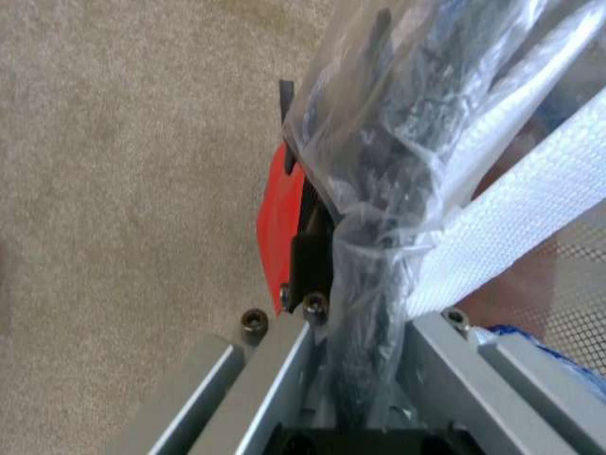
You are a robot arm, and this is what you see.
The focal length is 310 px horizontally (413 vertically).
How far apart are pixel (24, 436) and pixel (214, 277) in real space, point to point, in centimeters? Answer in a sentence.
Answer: The real-world distance between pixel (24, 436) and pixel (214, 277) is approximately 23.7 cm.
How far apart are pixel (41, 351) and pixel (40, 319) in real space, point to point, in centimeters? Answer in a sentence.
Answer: The real-world distance between pixel (41, 351) and pixel (40, 319) is approximately 2.7 cm.
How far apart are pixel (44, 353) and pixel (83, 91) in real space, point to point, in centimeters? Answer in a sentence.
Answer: The real-world distance between pixel (44, 353) and pixel (83, 91) is approximately 24.4 cm.
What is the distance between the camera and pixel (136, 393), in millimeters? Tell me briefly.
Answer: The depth of pixel (136, 393) is 366 mm.
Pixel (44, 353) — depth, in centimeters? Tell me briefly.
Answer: The z-distance from the camera to pixel (44, 353) is 34.9 cm.
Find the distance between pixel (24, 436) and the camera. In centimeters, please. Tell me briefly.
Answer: From the lens, pixel (24, 436) is about 33.8 cm away.
